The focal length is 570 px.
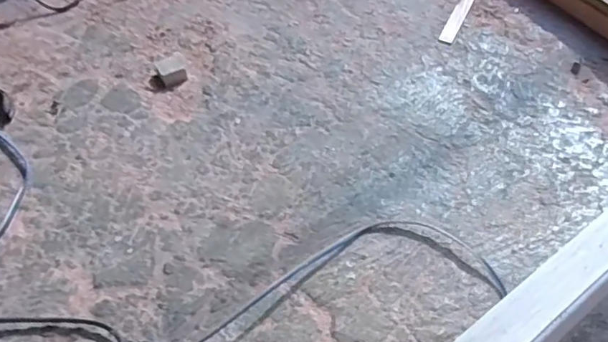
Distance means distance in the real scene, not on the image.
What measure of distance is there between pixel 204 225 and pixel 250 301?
5.77 inches

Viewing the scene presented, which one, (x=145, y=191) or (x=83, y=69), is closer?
(x=145, y=191)

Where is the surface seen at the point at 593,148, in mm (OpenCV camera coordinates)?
(440, -36, 807)

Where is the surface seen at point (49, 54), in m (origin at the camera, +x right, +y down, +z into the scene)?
(-0.423, -0.197, 1.096)

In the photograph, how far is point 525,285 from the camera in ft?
1.677

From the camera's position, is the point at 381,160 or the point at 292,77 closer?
the point at 381,160

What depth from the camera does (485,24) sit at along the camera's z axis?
1.019 metres

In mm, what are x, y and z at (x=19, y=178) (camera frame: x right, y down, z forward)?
(-394, 14, 912)

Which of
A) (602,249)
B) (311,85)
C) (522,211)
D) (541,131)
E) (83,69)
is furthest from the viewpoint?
(83,69)

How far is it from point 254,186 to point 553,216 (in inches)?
16.79

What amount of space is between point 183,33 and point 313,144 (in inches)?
14.72

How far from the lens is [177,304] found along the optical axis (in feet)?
2.430

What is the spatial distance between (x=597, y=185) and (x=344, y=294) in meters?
0.399

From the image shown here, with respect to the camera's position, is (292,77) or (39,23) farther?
(39,23)

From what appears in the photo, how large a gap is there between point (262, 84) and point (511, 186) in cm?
44.4

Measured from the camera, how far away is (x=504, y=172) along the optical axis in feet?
2.639

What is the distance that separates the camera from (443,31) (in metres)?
1.015

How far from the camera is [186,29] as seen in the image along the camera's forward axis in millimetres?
1107

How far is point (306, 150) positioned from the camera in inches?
34.55

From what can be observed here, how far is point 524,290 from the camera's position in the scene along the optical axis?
50.8 centimetres

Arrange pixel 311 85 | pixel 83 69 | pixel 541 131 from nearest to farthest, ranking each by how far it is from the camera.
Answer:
pixel 541 131 → pixel 311 85 → pixel 83 69

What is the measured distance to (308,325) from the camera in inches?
27.30

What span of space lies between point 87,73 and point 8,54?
14.8 centimetres
